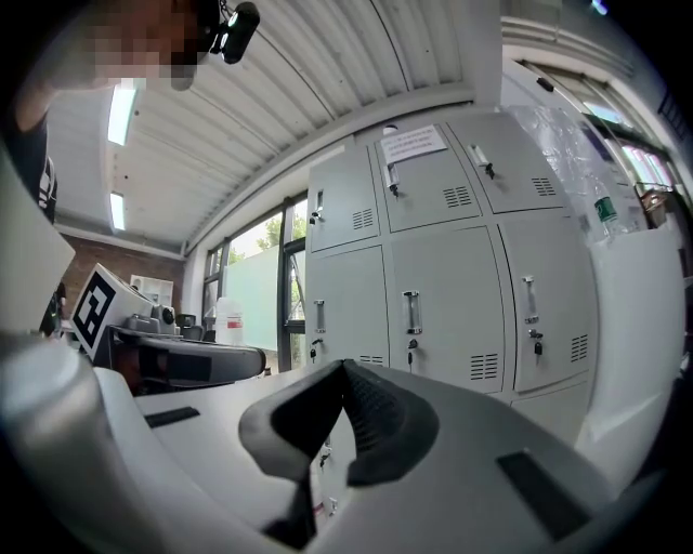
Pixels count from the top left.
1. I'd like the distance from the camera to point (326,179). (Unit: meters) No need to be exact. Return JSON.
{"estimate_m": 0.62}
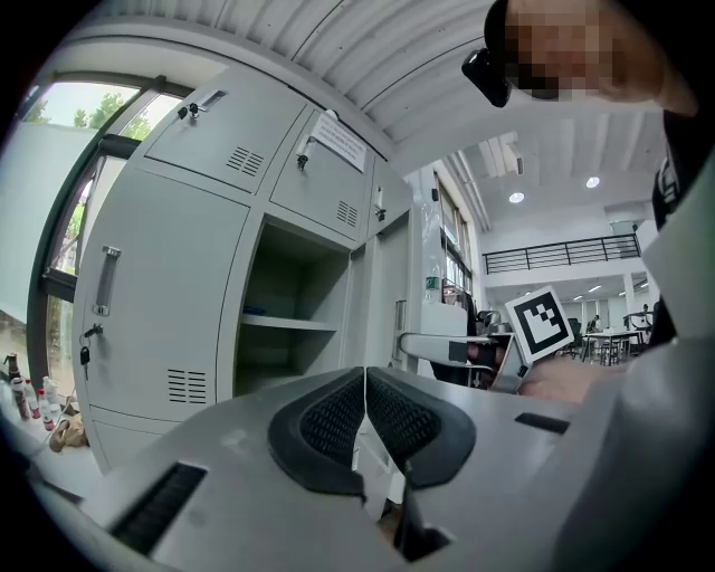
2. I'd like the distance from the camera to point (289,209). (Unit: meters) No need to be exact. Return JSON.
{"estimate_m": 0.34}
